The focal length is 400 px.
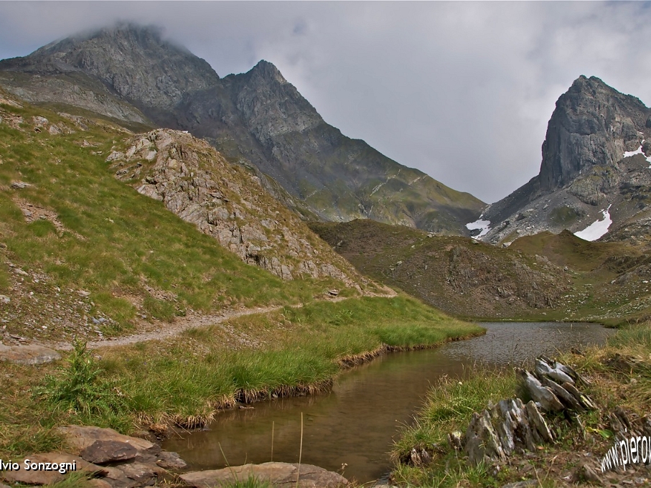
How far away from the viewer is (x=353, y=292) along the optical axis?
43105mm

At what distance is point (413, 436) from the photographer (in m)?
11.0

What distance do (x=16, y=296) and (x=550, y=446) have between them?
755 inches

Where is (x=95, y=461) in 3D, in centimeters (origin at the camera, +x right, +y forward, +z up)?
(-492, 883, -468)

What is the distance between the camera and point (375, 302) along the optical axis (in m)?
44.1

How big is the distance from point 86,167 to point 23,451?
106ft

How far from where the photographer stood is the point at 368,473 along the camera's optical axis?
33.8 feet

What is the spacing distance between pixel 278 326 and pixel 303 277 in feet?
39.8

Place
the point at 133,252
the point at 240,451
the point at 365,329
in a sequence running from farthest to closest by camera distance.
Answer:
the point at 365,329 → the point at 133,252 → the point at 240,451

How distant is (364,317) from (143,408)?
27971 millimetres

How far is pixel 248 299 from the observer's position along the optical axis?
29.9m

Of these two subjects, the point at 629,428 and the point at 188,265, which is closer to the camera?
the point at 629,428

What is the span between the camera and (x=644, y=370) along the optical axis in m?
7.75

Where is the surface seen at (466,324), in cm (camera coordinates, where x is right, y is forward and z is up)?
(1865, 5275, -1072)

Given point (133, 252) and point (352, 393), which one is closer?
point (352, 393)

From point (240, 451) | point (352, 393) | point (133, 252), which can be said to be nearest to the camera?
point (240, 451)

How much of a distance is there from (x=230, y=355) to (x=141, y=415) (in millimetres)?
5834

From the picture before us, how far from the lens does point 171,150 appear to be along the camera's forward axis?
137 ft

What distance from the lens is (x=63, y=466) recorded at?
8.11 metres

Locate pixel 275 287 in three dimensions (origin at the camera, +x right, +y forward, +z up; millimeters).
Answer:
(-4175, 33822, -3643)

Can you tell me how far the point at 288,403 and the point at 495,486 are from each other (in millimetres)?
11183

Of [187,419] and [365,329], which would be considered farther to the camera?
[365,329]

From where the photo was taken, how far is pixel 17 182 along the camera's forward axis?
2569 cm
